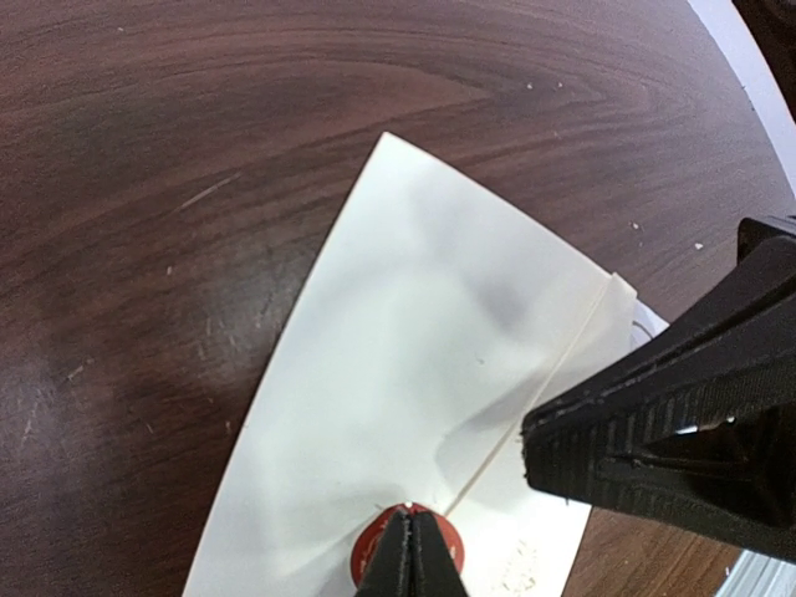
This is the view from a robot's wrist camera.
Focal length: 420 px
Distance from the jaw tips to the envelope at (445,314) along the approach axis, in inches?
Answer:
1.6 in.
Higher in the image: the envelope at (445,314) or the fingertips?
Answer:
The envelope at (445,314).
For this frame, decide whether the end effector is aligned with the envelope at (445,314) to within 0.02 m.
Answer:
No.
